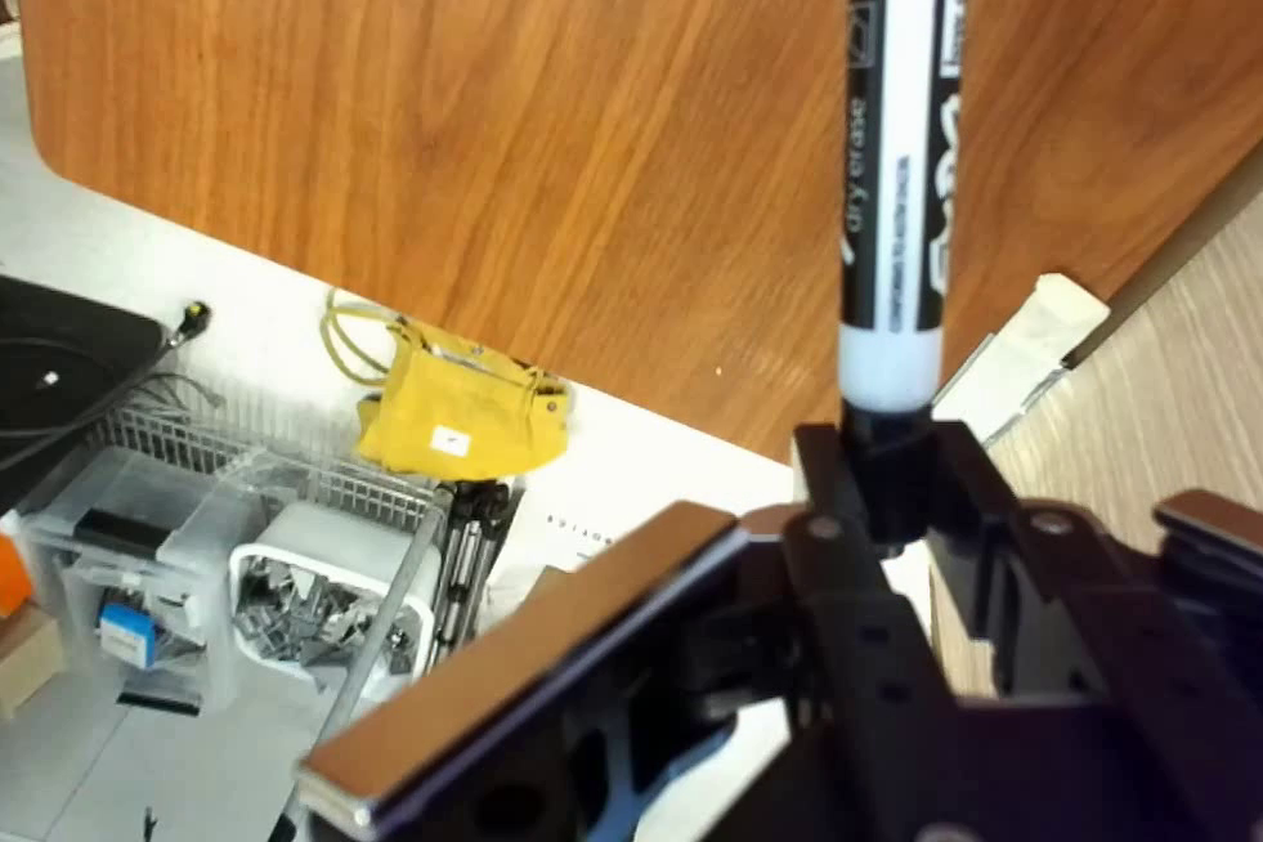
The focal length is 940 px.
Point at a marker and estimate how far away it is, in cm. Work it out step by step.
Position in the image: (877, 245)
Edge pixels: (844, 160), (955, 166)
Span in pixels = √((955 − 844)² + (166 − 160)²) = 111 px
Actual span ≈ 1.6 cm
Depth = focal length × actual span ÷ span in pixels = 940 × 1.6 ÷ 111 = 13.5 cm
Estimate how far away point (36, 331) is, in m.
1.249
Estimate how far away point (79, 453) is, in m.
1.274
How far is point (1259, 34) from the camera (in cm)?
23.3
